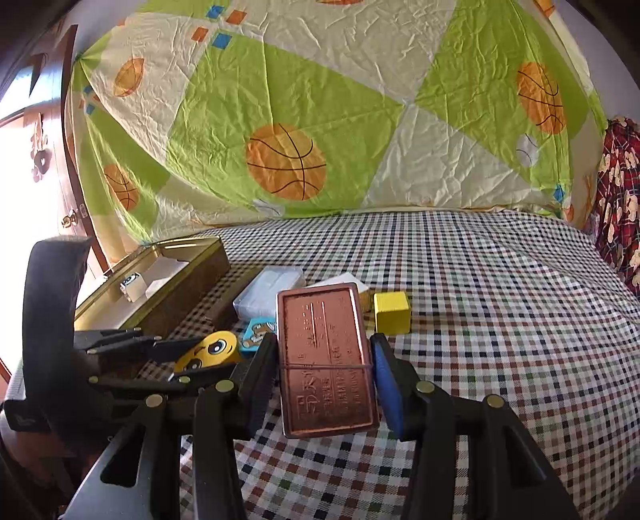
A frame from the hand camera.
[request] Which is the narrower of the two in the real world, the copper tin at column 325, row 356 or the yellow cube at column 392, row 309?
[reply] The yellow cube.
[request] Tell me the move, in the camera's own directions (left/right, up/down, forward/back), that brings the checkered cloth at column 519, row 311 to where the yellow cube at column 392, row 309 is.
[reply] Left: 14.0 cm, up: 0.8 cm, forward: 0.4 cm.
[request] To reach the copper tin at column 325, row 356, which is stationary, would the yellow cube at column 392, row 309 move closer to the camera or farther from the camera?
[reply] Closer.
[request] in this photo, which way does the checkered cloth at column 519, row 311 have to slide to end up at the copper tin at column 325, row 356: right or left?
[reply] Left.
